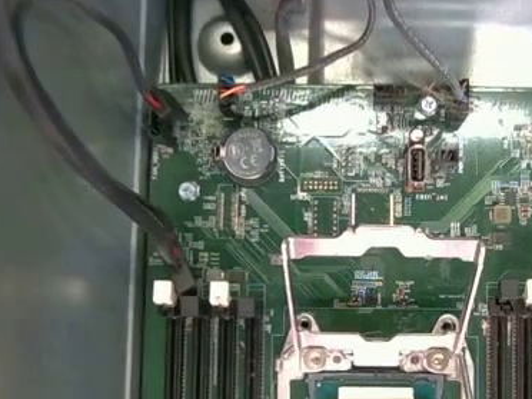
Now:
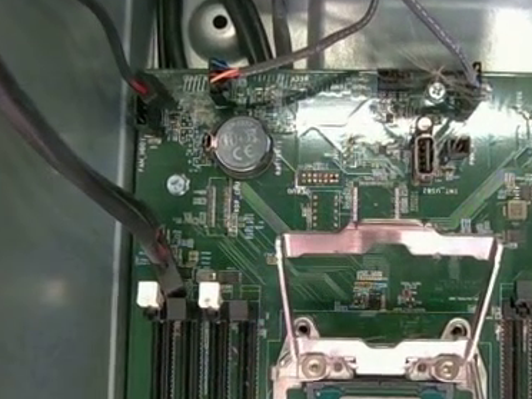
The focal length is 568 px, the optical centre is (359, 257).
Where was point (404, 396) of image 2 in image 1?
[398, 386]
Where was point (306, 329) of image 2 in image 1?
[308, 324]
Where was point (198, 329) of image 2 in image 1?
[208, 325]
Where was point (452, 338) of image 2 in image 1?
[442, 332]
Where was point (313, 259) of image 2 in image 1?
[315, 260]
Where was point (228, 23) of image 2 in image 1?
[234, 40]
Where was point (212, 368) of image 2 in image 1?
[221, 360]
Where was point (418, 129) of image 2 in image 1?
[411, 140]
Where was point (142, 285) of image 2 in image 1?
[157, 284]
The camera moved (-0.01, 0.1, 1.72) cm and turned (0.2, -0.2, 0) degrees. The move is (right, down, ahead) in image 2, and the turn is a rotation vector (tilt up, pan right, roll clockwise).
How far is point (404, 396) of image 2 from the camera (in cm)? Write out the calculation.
Same point in image 1: (398, 386)
Lens distortion: small
With the camera's turn undone = (398, 386) rotated by (-0.2, 0.2, 0) degrees = (400, 388)
Shift in y = 388 - 396 = -8 px, too small to triangulate
Depth by eye ~ 19.6 cm
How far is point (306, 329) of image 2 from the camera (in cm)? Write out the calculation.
Same point in image 1: (308, 324)
Lens distortion: small
With the camera's turn undone = (308, 324) rotated by (-0.2, 0.2, 0) degrees = (310, 326)
Shift in x = 310 - 306 = 4 px, too small to triangulate
Depth by eye ~ 20.4 cm
